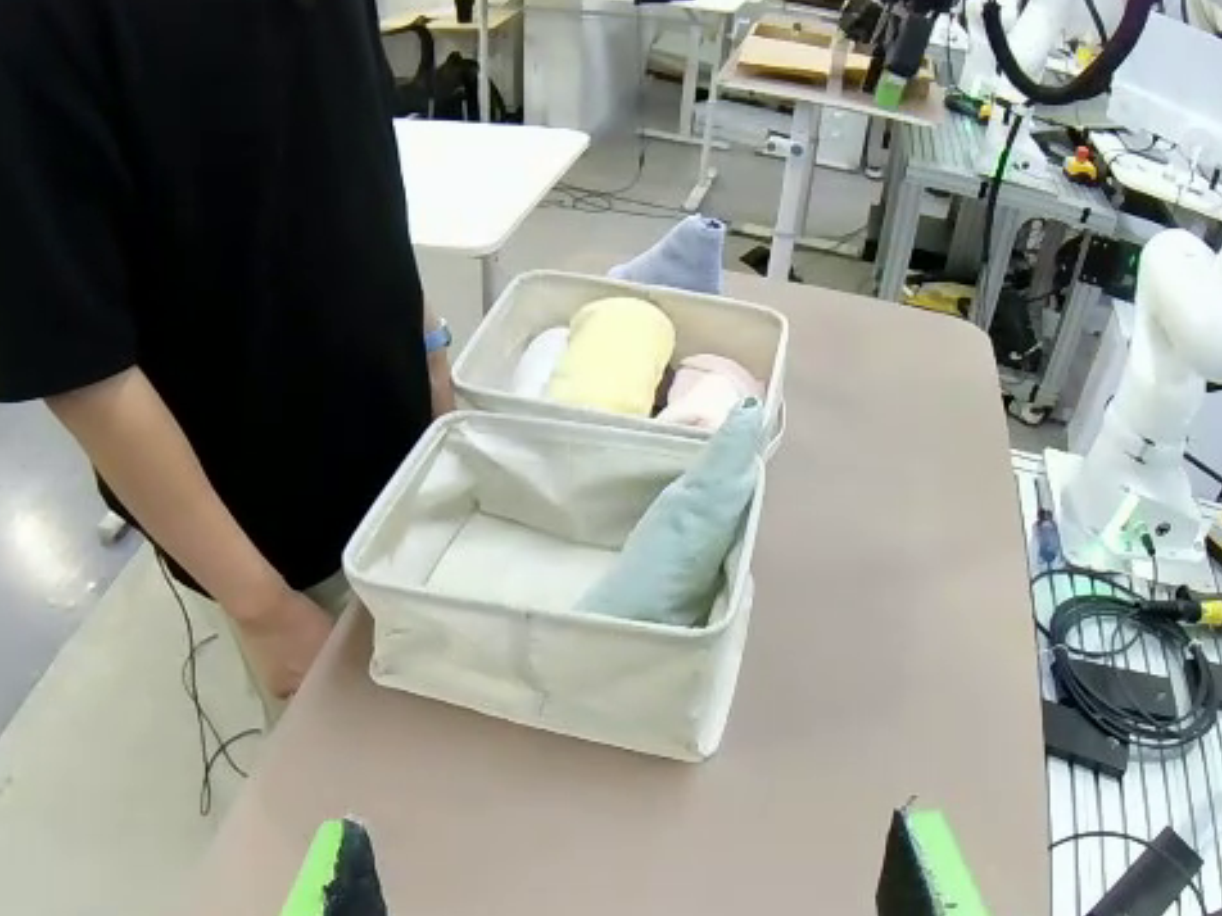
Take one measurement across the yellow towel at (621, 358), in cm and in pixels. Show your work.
True size ≈ 9.4 cm
Opposite edges: (570, 340), (664, 374)
Size in the image = √((664 − 570)² + (374 − 340)²) = 100 px
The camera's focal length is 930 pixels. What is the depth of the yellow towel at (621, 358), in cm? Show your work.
Distance = focal length × true size / size in the image = 930 × 9.4 / 100 = 87.4 cm
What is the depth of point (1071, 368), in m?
2.50
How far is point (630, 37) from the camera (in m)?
4.11
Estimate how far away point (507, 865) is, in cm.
61.5
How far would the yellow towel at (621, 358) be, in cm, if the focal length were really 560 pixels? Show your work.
Distance = focal length × true size / size in the image = 560 × 9.4 / 100 = 52.6 cm
